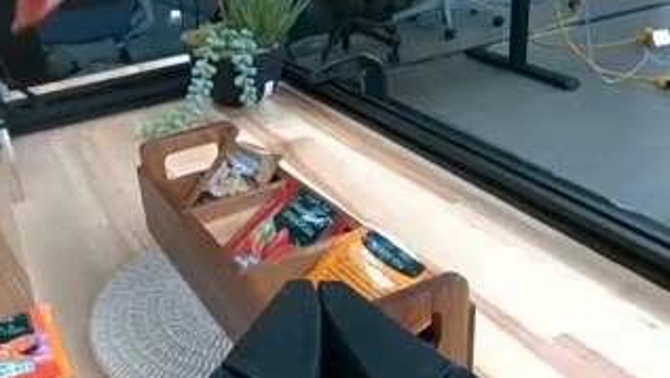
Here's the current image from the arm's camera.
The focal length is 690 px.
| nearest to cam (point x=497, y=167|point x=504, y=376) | point x=504, y=376 |
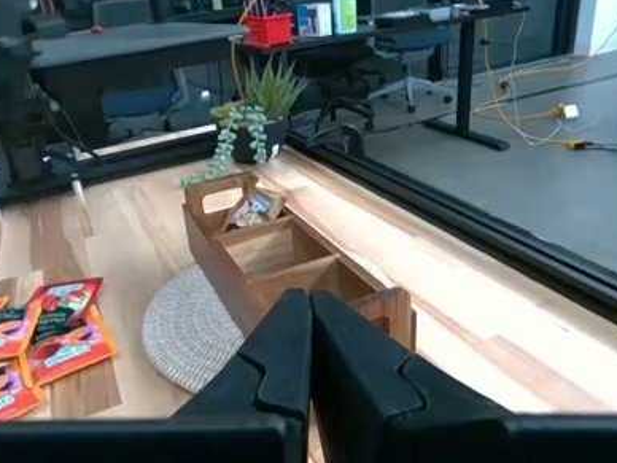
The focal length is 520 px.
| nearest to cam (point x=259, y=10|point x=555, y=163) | point x=259, y=10 |
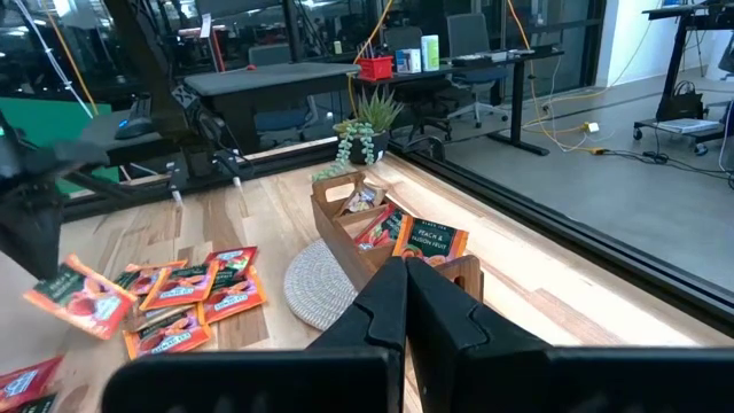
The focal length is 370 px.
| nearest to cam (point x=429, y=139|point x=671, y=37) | point x=429, y=139 |
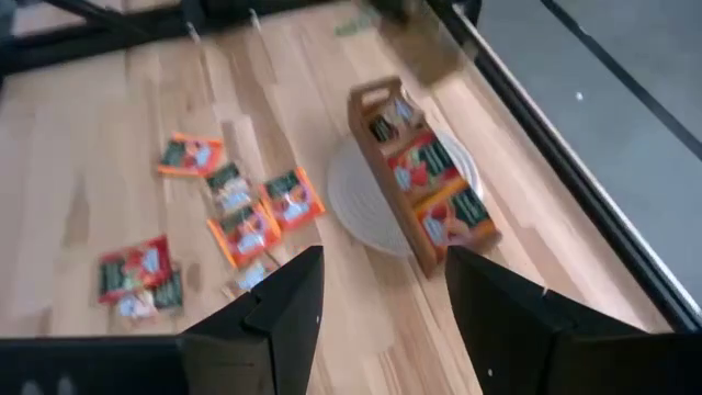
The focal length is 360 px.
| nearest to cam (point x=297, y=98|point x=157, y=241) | point x=157, y=241 |
